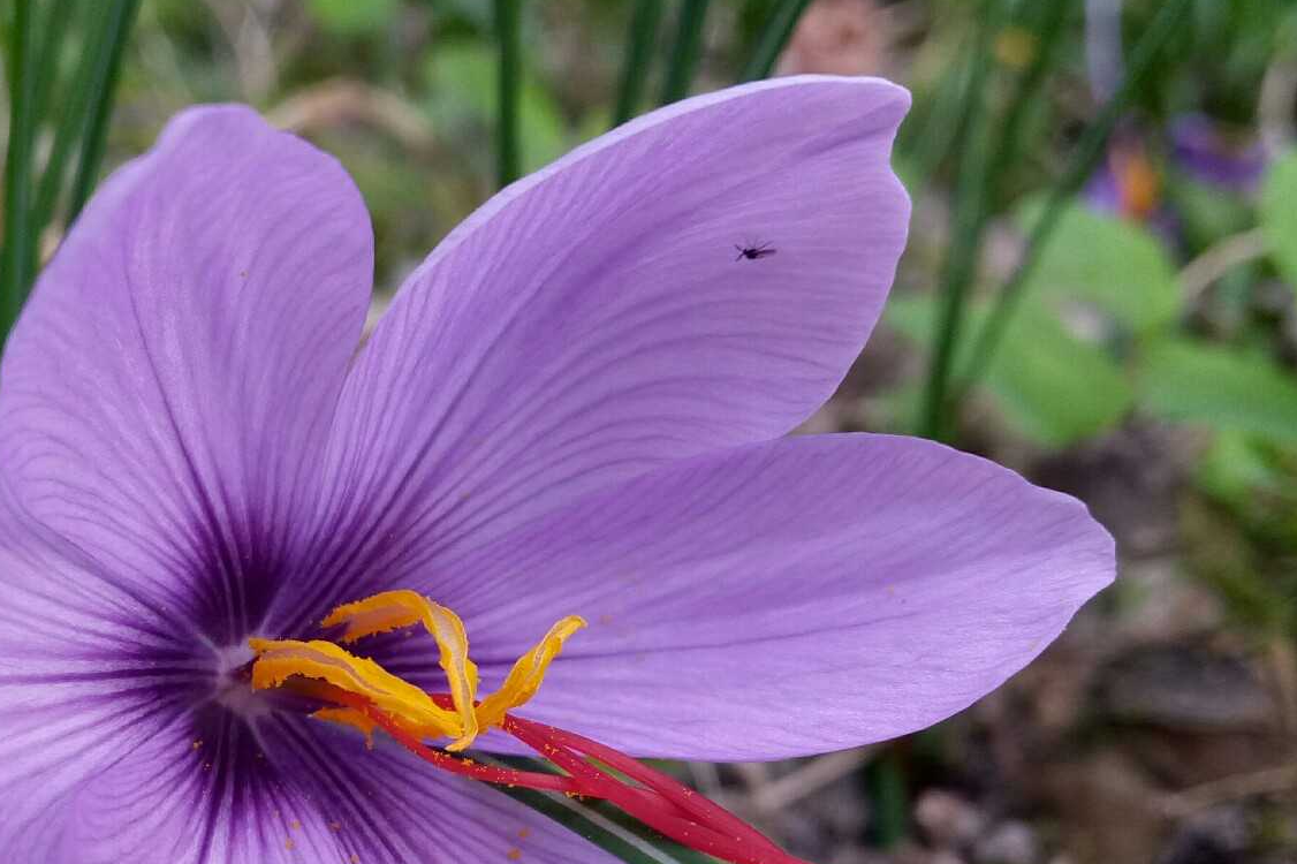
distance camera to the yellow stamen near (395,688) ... 4.3in
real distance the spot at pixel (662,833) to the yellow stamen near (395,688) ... 0.7in
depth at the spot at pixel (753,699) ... 4.5in
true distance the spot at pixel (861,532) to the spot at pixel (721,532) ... 0.3in
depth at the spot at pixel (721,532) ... 4.5in
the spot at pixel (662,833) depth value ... 4.0in
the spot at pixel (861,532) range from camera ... 4.4in
